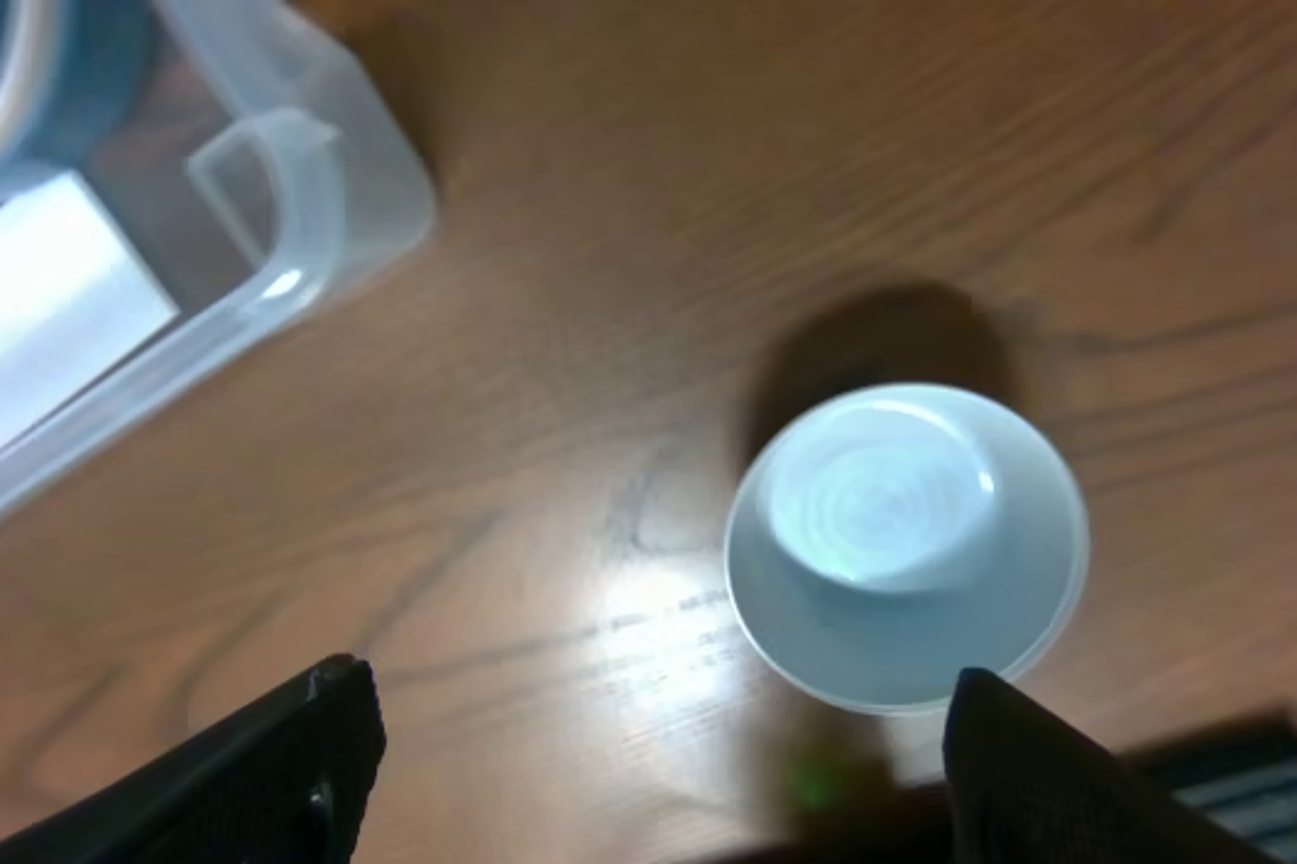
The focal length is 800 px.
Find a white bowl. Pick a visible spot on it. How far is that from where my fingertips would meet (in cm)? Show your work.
Where the fingertips would meet: at (649, 729), depth ≈ 9.5 cm
White bowl: at (906, 539), depth ≈ 31.0 cm
Ahead = object depth − fingertip depth = 31.0 − 9.5 = 21.5 cm
Right of the fingertips ≈ 10.0 cm
Down from the fingertips ≈ 0.5 cm
Total distance = √(ahead² + right² + down²) = √(21.5² + 10.0² + 0.5²) = 23.7 cm
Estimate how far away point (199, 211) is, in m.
0.30
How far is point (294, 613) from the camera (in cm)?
34.5
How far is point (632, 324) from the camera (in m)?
0.30
